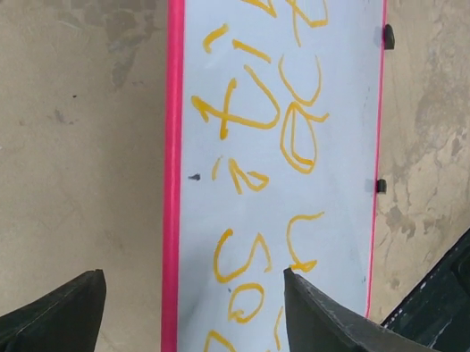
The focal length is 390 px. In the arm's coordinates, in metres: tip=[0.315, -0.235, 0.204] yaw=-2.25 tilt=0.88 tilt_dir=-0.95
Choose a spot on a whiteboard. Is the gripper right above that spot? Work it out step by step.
Whiteboard: at (276, 62)
Where the gripper would land: (182, 275)
Gap right in the image: about 0.062 m
Gap up in the image: about 0.111 m
Image right, in the arm's axes = (cos(yaw), sin(yaw)) = (cos(-2.25), sin(-2.25)) = (-0.628, -0.778)
Image up, in the arm's axes = (-sin(yaw), cos(yaw)) = (0.778, -0.628)
Move = gap right * image right + gap up * image up = 0.062 * (-0.628, -0.778) + 0.111 * (0.778, -0.628) = (0.047, -0.118) m
Goal = tip + move = (0.315, -0.235) + (0.047, -0.118) = (0.362, -0.353) m
Length of the move = sqrt(0.047^2 + (-0.118)^2) = 0.127 m
Lined up (within 0.02 m)? 0.127 >= 0.02, so no
